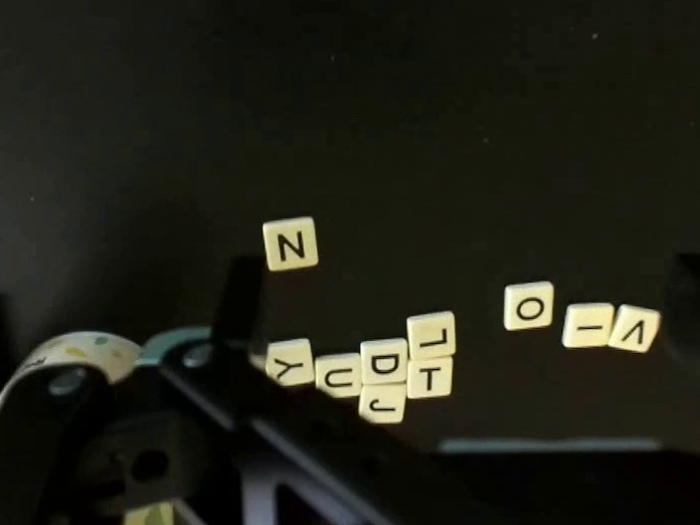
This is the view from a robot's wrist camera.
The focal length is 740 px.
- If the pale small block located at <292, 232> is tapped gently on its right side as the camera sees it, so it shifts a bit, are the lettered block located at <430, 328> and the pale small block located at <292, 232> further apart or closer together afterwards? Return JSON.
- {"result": "further apart"}
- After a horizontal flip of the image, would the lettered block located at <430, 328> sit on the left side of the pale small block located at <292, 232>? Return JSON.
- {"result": "yes"}
